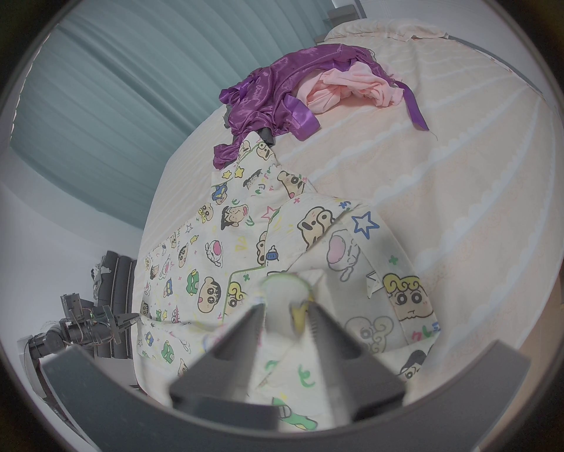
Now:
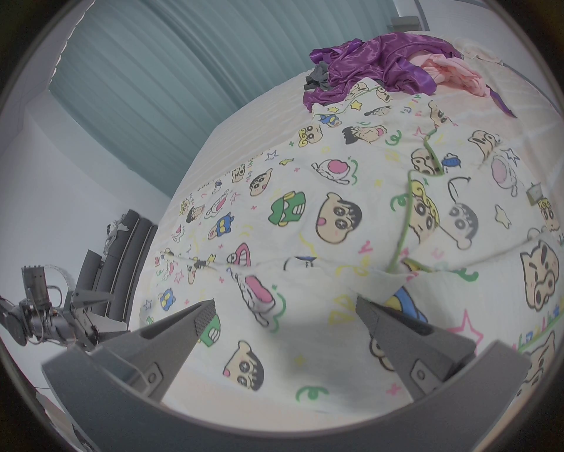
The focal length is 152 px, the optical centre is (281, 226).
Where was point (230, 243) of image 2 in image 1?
[172, 303]
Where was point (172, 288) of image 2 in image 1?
[150, 331]
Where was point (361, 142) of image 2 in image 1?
[227, 228]
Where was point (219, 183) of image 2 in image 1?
[164, 246]
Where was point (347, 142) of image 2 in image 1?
[222, 226]
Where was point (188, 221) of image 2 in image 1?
[151, 278]
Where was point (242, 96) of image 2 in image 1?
[187, 123]
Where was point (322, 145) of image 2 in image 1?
[213, 224]
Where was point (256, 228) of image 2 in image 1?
[181, 294]
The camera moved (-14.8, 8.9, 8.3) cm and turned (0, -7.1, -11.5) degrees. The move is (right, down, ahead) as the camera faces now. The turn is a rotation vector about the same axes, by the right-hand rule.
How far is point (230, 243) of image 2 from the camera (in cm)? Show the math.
Match in image 1: (172, 303)
Lens distortion: too large to triangulate
Depth ≈ 18.8 cm
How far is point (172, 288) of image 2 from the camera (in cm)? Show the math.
Match in image 1: (150, 331)
Lens distortion: too large to triangulate
Depth ≈ 20.1 cm
